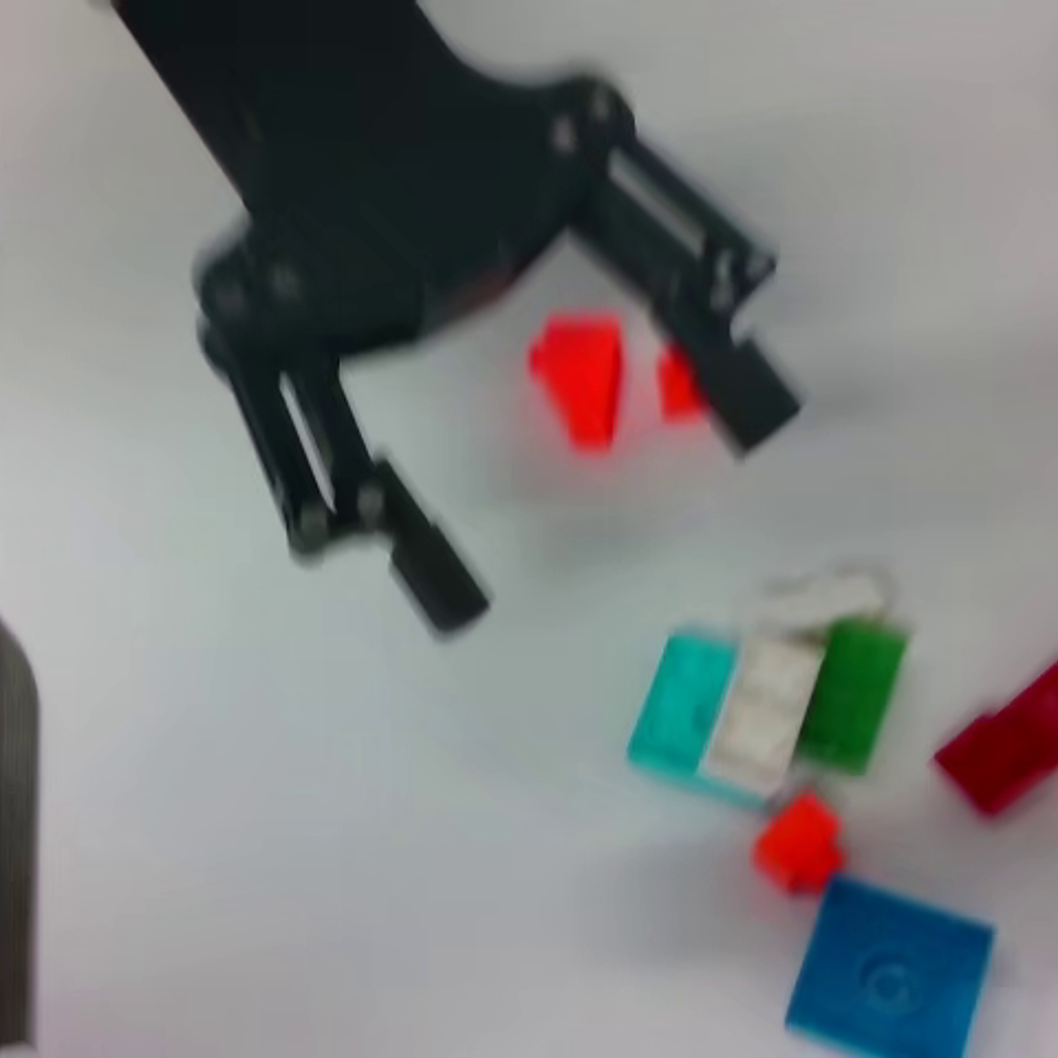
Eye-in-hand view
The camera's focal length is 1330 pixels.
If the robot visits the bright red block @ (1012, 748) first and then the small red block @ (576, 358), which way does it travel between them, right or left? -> left
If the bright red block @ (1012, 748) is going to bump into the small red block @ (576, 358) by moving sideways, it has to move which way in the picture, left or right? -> left
